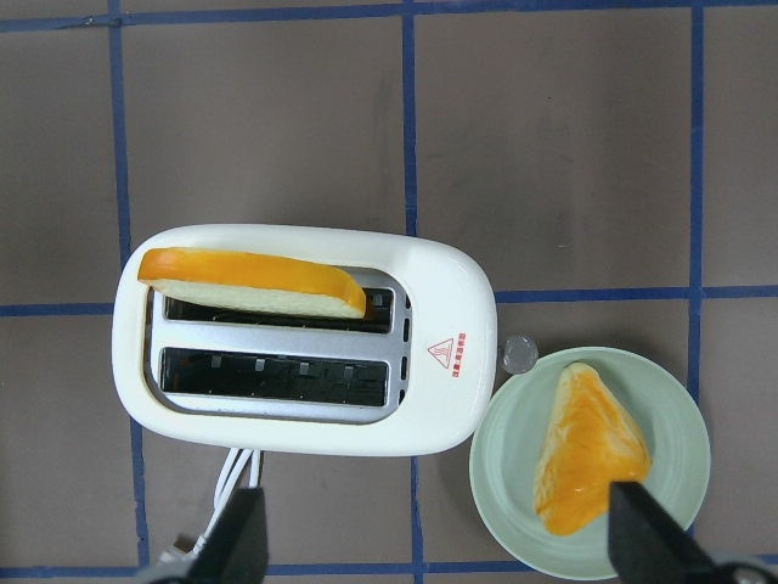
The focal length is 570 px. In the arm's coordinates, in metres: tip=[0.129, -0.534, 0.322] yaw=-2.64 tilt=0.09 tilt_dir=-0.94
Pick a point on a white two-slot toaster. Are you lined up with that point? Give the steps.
White two-slot toaster: pixel (395, 382)
Spot straight below the gripper: (417, 388)
Offset right in the picture ~ -0.012 m
Offset up in the picture ~ 0.003 m
Picture right, in the arm's axes = (cos(yaw), sin(yaw)) = (cos(-2.64), sin(-2.64)) = (-0.877, -0.481)
Picture up, in the arm's axes = (-sin(yaw), cos(yaw)) = (0.481, -0.877)
Move = offset right * picture right + offset up * picture up = -0.012 * (-0.877, -0.481) + 0.003 * (0.481, -0.877) = (0.012, 0.003) m
New position = tip + move = (0.129, -0.534) + (0.012, 0.003) = (0.141, -0.531) m
Distance to move = sqrt(0.012**2 + 0.003**2) = 0.012 m
Lined up (within 0.02 m)? 0.012 < 0.02, so yes
